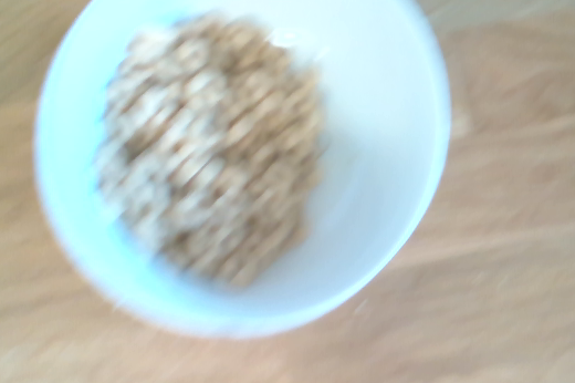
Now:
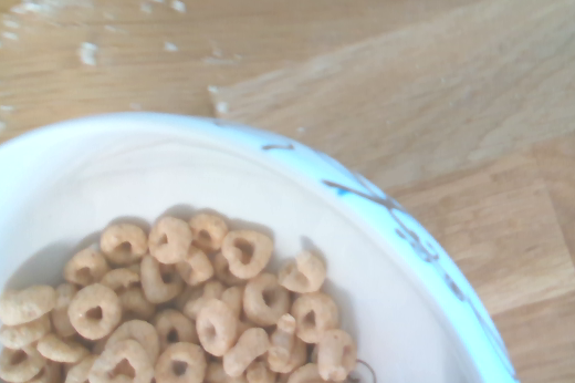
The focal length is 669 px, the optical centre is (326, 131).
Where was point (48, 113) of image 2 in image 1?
out of view
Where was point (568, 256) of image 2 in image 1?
[467, 107]
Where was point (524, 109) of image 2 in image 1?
[450, 3]
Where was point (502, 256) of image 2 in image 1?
hidden
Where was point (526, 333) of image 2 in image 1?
hidden
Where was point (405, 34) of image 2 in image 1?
out of view
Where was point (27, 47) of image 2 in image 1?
out of view
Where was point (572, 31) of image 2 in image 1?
out of view
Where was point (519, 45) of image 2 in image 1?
out of view
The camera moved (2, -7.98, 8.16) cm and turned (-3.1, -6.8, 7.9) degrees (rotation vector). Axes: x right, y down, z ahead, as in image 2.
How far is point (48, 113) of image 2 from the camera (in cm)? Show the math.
Match in image 1: out of view, so can't triangulate
Depth ~ 24.0 cm
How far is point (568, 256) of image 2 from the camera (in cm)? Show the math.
Match in image 1: (467, 107)
Lens distortion: small
Without the rotation = (467, 107) rotated by (3.1, 6.8, -7.9) degrees = (546, 44)
Parallax in y = 44 - 256 = -212 px
Pixels from centre = 44 - 131 = -87 px
Depth = (focal length * move down - pixels from centre * move ahead) / parallax = (669 * (-7.98) - (-87) * 8.16) / (-212) = (-5338.62 - (-709.92)) / (-212) = -4628.7 / (-212) = 21.8 cm
